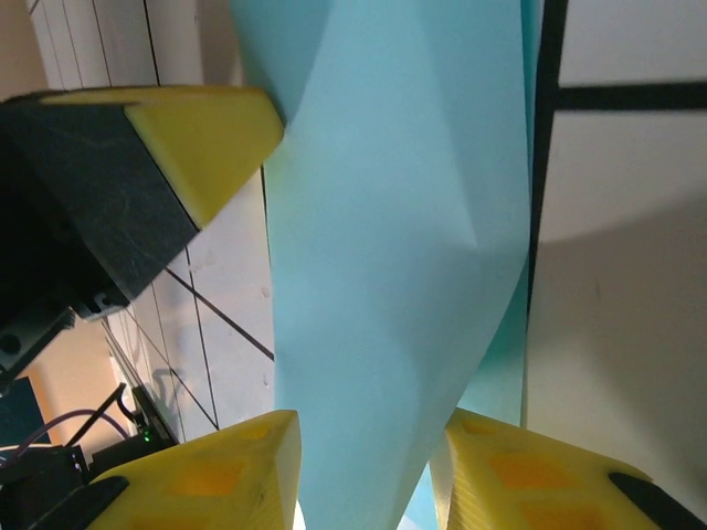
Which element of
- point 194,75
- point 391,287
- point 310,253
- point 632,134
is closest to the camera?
point 632,134

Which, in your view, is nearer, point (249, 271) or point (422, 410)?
point (422, 410)

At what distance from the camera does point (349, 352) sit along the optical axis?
0.133 meters

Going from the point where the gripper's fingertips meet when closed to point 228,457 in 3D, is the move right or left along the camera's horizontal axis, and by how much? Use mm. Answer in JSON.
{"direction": "left", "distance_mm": 23}

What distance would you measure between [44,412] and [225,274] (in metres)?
0.671

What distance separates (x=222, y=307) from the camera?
0.220 meters

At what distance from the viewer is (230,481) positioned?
6.5 centimetres

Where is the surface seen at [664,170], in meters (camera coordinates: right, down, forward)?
(0.044, -0.014, 0.060)

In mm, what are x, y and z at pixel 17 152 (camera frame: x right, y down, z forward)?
(-83, -29, 107)

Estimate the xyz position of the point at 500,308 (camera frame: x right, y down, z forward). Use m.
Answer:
(0.030, 0.008, 0.088)

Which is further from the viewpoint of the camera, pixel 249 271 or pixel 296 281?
pixel 249 271

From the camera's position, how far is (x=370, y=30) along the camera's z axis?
96mm

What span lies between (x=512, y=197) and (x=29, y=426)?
2.730 ft

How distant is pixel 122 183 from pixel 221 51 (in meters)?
0.070

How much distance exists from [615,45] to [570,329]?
0.149 feet

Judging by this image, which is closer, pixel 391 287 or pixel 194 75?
pixel 391 287

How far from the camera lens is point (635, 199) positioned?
64 millimetres

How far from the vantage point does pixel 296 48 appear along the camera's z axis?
11.8 cm

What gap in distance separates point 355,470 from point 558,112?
0.125 meters

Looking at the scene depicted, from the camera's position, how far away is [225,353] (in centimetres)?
23.5

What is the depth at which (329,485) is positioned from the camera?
6.39 inches

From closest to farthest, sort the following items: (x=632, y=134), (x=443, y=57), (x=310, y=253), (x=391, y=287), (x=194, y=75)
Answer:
(x=632, y=134) < (x=443, y=57) < (x=391, y=287) < (x=310, y=253) < (x=194, y=75)

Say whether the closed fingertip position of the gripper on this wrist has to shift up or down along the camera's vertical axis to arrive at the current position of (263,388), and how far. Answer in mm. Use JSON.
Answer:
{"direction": "down", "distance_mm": 21}

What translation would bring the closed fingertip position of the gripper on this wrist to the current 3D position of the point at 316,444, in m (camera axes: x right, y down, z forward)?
(-0.016, 0.031, 0.070)

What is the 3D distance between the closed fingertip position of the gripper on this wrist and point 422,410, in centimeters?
2.6

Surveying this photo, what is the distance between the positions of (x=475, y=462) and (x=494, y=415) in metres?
0.032

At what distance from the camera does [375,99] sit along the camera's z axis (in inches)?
3.95
